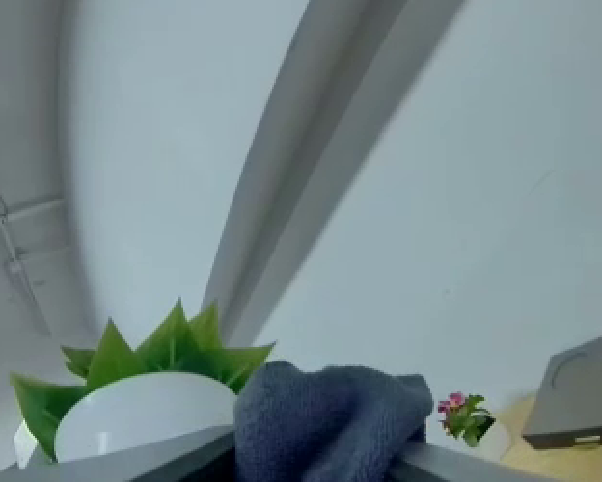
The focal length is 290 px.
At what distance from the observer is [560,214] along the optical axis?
39.0cm

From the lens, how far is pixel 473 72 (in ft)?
1.379

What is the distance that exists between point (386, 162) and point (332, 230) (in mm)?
200

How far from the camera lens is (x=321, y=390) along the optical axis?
0.080 m

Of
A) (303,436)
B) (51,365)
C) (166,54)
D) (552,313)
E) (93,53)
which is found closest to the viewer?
(303,436)

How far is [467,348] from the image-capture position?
541 mm

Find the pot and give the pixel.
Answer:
[143,413]

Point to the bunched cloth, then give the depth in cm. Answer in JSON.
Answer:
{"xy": [317, 463], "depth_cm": 7.0}

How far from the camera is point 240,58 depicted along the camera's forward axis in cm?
51.3

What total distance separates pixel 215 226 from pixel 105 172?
0.770m

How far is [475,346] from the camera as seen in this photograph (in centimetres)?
52.9

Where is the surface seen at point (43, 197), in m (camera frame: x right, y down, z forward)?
(-1.771, -0.361, 1.652)

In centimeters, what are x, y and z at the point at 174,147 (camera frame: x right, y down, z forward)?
(-32.4, -24.8, 72.0)

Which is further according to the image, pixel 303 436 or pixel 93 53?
pixel 93 53

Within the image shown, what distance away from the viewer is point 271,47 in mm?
466

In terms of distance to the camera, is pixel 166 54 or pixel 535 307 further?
pixel 166 54

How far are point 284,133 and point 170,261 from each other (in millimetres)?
571

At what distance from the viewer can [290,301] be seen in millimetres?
834

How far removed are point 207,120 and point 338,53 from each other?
303 millimetres
